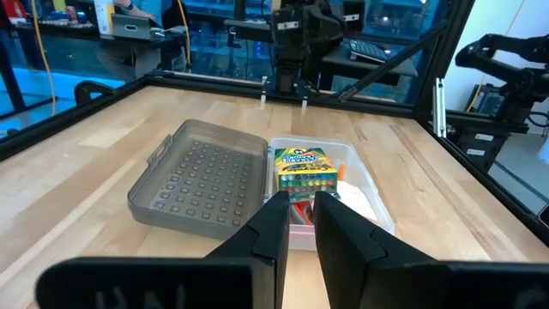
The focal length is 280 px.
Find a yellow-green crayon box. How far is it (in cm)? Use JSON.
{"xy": [305, 172], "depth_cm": 33.3}
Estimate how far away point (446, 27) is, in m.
0.66
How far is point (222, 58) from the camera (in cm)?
312.6
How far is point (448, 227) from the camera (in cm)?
35.6
